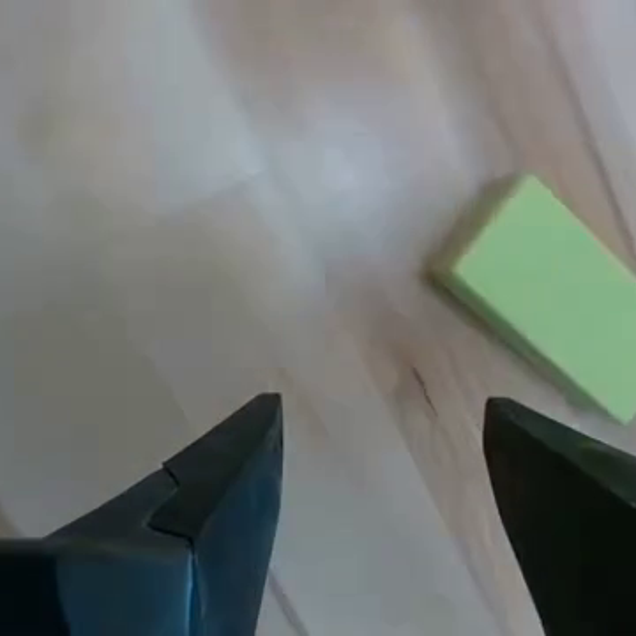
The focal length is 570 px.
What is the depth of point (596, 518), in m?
0.07
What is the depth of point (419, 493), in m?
0.14
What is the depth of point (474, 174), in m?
0.14
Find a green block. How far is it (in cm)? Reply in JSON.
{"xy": [566, 295], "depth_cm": 13.6}
